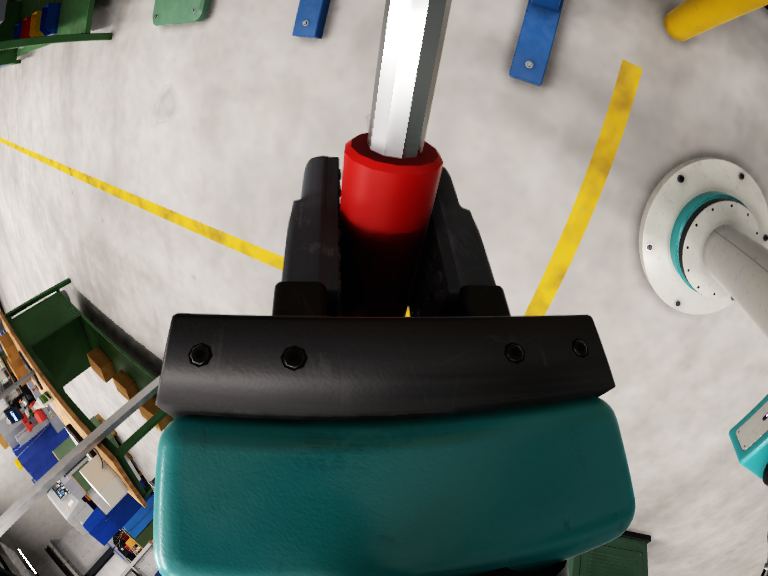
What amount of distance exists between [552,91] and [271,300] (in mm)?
1457

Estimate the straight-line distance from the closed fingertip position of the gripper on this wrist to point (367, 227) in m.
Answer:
0.041

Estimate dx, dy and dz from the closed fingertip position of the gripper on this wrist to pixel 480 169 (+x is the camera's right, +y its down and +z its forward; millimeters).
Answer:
(313, -348, 964)

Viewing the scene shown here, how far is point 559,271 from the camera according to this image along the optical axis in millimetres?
1133

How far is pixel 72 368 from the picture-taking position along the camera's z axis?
98.58 inches

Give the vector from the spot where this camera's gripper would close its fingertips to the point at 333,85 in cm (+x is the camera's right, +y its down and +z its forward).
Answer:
(-17.3, -68.1, 100.4)

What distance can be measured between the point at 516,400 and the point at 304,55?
4.582 feet

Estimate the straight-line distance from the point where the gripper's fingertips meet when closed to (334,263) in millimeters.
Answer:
50

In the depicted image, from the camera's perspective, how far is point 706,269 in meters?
0.796

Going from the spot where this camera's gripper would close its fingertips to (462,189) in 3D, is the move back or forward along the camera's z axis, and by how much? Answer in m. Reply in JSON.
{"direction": "forward", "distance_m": 1.015}

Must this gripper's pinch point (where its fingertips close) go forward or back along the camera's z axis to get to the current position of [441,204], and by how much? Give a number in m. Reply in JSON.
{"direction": "back", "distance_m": 0.025}

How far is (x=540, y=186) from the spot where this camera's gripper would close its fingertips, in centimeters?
108.1

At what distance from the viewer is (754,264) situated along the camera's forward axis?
1.748 ft

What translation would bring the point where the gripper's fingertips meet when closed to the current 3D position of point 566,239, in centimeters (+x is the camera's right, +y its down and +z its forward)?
(60.2, -12.8, 95.2)

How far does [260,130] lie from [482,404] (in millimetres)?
1499

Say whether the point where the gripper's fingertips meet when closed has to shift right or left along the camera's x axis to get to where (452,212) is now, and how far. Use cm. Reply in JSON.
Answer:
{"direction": "right", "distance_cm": 2.4}

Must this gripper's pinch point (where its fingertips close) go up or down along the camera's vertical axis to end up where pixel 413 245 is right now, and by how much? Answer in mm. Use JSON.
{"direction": "down", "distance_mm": 20}

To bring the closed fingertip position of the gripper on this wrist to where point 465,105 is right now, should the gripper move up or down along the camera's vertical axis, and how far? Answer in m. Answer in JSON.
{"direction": "up", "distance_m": 0.540}

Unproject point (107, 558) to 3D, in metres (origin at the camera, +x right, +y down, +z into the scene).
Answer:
(-13.405, 13.114, 10.346)

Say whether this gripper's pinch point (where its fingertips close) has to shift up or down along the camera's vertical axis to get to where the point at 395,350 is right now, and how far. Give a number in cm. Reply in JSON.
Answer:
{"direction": "down", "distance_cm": 4.3}
